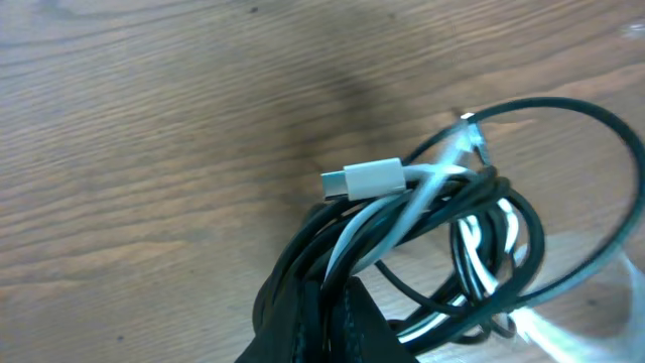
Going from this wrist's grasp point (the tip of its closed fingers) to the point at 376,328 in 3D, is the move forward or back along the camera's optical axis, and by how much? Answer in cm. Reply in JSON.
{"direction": "back", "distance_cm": 3.0}

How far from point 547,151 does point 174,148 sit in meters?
0.293

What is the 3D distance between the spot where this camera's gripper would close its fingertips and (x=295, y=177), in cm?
16.6

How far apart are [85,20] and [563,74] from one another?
41.3 centimetres

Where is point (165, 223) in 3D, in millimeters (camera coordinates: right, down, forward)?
(-124, 32, 253)

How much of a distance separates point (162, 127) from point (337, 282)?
0.237 m

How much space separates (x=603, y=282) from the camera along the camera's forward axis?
0.230m

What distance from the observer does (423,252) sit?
24.0 cm

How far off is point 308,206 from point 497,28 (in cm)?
21.5

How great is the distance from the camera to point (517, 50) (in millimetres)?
266

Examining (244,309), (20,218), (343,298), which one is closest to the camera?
(343,298)

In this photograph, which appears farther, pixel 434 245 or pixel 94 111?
pixel 94 111

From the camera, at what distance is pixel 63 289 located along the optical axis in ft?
0.811

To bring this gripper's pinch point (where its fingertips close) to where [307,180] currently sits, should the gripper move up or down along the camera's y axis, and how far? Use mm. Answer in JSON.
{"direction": "up", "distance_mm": 34}

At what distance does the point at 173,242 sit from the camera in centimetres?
25.0

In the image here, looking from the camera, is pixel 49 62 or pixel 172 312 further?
pixel 49 62

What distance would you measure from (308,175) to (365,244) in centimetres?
16.3

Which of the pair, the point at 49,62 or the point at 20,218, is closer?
the point at 20,218

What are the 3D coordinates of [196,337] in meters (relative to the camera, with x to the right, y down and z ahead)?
(-0.094, 0.113, 0.236)

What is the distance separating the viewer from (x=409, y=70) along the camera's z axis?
268mm

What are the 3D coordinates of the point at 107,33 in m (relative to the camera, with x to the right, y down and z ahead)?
(-0.193, -0.131, 0.288)

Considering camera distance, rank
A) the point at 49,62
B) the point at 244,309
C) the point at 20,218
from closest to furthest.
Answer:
1. the point at 244,309
2. the point at 20,218
3. the point at 49,62

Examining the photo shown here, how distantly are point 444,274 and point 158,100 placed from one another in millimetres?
267

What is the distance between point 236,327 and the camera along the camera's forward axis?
23.6 centimetres

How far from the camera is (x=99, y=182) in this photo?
26.2 centimetres

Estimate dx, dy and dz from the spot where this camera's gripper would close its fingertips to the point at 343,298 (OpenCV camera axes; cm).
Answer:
(0.5, -0.5, -1.4)

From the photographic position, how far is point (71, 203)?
0.853ft
